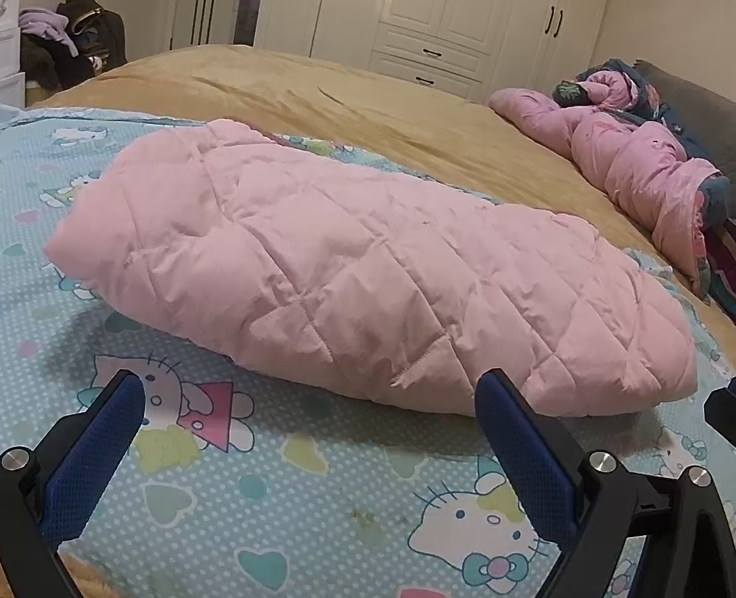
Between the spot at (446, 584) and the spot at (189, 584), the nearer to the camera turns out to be the spot at (189, 584).
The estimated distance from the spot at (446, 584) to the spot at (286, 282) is 21.2 cm.
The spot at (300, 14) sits 215.3 cm from the camera.
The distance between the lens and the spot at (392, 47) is 232.7 cm.
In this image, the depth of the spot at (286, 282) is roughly 23.6 cm.
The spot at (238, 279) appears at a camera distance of 22.4 cm.
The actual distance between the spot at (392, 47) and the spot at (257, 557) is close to 280.3 cm.
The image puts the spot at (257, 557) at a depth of 18.6 cm.
